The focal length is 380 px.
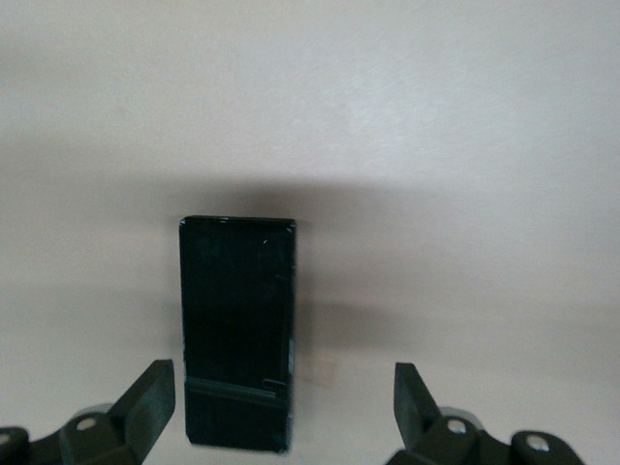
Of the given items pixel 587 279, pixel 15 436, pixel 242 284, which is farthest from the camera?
pixel 587 279

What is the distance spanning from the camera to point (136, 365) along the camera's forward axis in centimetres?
25.7

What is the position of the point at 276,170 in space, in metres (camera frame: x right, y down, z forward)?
(-0.022, -0.038, 0.225)

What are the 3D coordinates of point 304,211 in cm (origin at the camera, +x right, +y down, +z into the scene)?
(-0.5, -1.4, 22.9)

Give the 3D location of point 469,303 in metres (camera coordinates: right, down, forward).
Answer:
(0.098, 0.043, 0.233)

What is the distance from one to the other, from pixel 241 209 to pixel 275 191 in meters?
0.024

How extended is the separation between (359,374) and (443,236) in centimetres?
10.5

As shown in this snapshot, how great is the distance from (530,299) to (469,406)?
8.1 cm

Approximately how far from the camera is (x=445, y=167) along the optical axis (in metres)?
0.218

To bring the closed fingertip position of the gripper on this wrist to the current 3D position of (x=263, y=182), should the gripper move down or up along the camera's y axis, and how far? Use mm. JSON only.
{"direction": "up", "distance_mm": 91}

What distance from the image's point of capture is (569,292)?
22.7cm

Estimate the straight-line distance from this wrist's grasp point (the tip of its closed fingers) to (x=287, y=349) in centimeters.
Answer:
4.4

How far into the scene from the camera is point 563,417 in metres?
0.243

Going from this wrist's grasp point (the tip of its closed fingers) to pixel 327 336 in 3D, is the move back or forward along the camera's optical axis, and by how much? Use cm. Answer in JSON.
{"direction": "forward", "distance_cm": 7.9}

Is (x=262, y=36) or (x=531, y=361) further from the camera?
(x=531, y=361)

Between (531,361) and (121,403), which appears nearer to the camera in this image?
(121,403)

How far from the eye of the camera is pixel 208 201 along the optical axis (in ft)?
0.760

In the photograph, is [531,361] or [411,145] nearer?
[411,145]

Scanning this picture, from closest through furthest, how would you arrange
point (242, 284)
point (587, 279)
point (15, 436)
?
1. point (15, 436)
2. point (242, 284)
3. point (587, 279)

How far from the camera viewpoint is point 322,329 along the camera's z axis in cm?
24.3

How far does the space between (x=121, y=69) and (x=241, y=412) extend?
0.213 meters

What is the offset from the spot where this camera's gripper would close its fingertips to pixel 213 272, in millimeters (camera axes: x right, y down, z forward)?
(-43, -39, 41)

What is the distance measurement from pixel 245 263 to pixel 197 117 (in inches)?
3.69

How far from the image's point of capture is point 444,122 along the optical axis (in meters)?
0.213

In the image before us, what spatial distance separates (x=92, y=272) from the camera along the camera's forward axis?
246mm

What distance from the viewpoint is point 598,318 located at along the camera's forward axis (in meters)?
0.229

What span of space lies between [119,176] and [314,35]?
14.5cm
